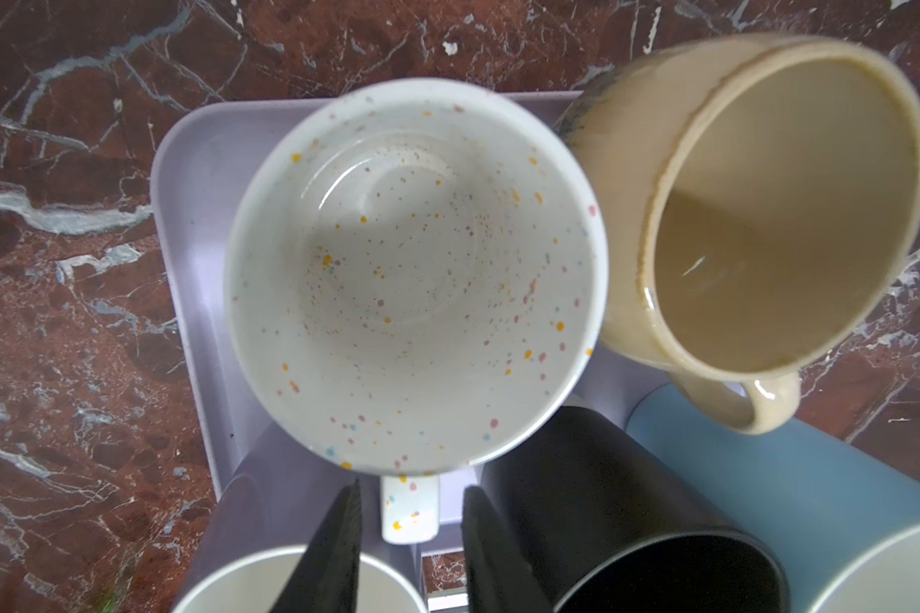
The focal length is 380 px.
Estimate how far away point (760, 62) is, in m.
0.089
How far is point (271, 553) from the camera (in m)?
0.116
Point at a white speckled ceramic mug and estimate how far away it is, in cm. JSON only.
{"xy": [366, 194], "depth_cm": 13.0}
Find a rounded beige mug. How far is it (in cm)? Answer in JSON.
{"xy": [751, 147], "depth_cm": 13.4}
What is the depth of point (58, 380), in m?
0.180
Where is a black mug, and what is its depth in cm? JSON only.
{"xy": [634, 527], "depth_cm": 11.1}
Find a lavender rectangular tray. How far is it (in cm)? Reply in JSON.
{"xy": [211, 154], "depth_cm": 15.9}
